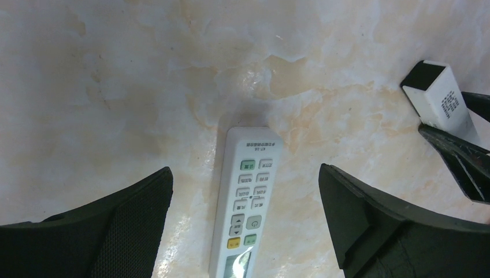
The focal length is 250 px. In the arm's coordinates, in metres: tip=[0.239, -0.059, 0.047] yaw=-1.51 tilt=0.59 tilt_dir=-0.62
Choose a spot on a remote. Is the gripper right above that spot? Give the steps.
Remote: at (254, 143)
Where the gripper would land: (239, 158)
Error right in the image ≈ 0.012 m
Error up in the image ≈ 0.009 m
Image right, in the arm's axes = (cos(yaw), sin(yaw)) = (cos(-1.51), sin(-1.51)) = (0.061, -0.998)
Image up, in the arm's axes = (-sin(yaw), cos(yaw)) = (0.998, 0.061)
Move = error right × image right + error up × image up = 0.012 × (0.061, -0.998) + 0.009 × (0.998, 0.061) = (0.010, -0.011) m
Goal = tip + move = (0.239, -0.059) + (0.010, -0.011) = (0.249, -0.070) m
Length of the move = √(0.010² + (-0.011)²) = 0.015 m
Lined up (within 0.02 m)? 0.015 < 0.02, so yes
